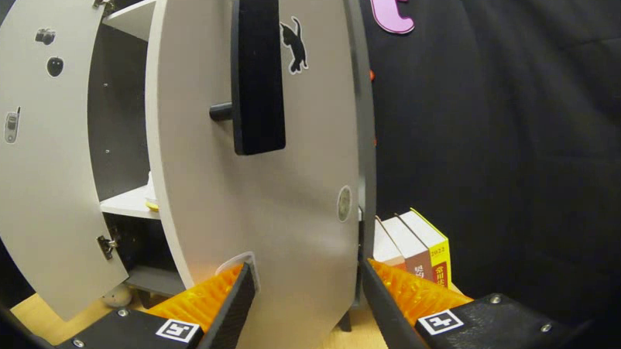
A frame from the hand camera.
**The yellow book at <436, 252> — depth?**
35.9 cm.

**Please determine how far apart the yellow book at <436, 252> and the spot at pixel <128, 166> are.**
67.5 cm.

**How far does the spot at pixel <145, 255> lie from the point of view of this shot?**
53.1 cm.

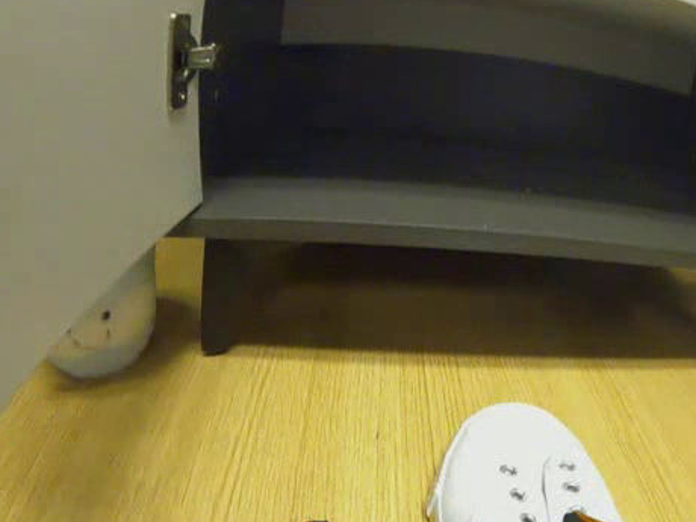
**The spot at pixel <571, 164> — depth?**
42.4 cm.

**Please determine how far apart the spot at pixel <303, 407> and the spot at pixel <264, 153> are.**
24.3 cm.

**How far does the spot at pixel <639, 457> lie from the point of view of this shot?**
23.8 cm.

